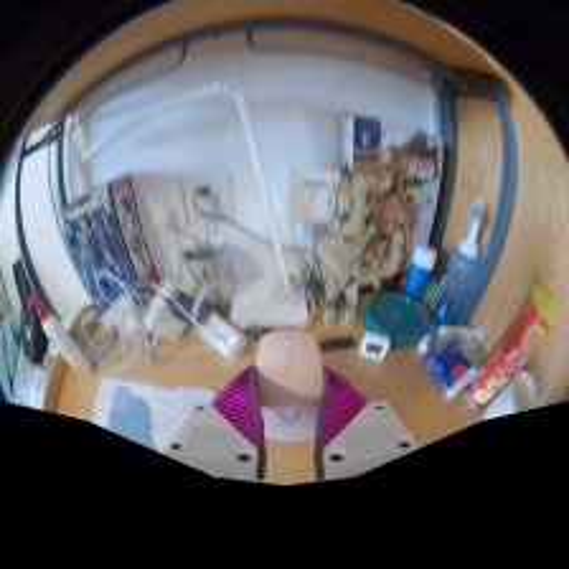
Distance from camera to the point at (351,199): does it exceed 10 centimeters? Answer yes or no.
Yes.
How far is the point at (133,174) from where the picture was taken, in cm?
33.1
Does the point at (107,222) sit beyond the 20 centimeters mark from the camera? Answer yes or no.
Yes.
How far from the point at (351,199) is the point at (133,174), in cm?
41.9
How far away from the viewer does the point at (123,377) sit, in cm?
30.5
Give me the range from the camera to the point at (194,321). Answer in cm.
32.0
